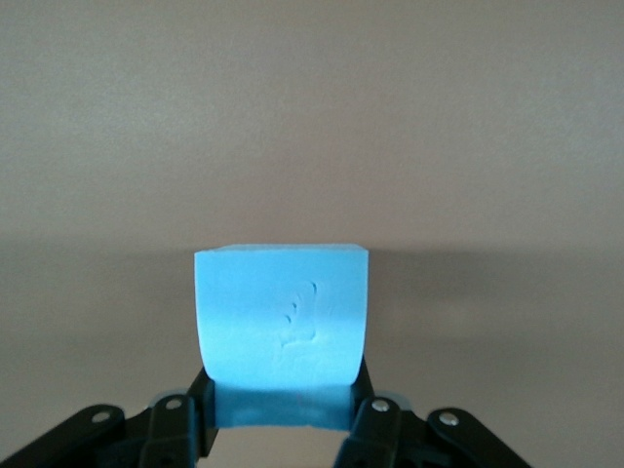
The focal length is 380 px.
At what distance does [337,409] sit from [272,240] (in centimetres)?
10.4

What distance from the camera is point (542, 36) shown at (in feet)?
0.654

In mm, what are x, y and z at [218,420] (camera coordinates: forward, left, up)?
(132, 34, -65)

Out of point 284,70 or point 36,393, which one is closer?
point 284,70

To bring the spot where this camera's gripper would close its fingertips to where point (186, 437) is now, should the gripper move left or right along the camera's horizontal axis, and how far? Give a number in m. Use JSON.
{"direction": "left", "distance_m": 0.022}

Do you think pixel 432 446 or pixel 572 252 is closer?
pixel 432 446

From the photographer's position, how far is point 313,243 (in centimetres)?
21.1

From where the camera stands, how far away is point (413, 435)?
10.8 cm

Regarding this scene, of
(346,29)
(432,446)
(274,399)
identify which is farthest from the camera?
(346,29)

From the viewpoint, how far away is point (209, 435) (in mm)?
129

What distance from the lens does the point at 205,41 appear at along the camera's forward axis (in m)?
0.196

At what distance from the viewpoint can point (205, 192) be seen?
0.676 feet

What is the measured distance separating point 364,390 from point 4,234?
211 millimetres

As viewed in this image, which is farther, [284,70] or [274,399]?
[284,70]

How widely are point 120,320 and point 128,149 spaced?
9.6cm

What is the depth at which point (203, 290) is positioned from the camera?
128mm

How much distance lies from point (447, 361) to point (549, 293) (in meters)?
0.071

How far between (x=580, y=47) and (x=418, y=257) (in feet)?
0.465

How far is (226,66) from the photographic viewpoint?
198 mm

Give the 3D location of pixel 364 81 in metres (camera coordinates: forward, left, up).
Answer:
(0.200, -0.026, 0.082)

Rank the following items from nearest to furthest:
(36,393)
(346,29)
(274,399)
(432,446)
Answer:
(432,446), (274,399), (346,29), (36,393)

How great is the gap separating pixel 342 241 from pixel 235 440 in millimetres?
137

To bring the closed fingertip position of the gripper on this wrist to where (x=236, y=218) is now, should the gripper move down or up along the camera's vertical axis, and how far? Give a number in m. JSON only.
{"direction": "up", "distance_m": 0.069}

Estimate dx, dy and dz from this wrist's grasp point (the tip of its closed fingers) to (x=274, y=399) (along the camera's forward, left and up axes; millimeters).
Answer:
(-34, 3, 3)

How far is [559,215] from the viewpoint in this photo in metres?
0.212

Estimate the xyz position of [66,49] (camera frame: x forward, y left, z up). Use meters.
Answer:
(0.195, 0.129, 0.097)

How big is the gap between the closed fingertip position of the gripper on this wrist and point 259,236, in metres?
0.077
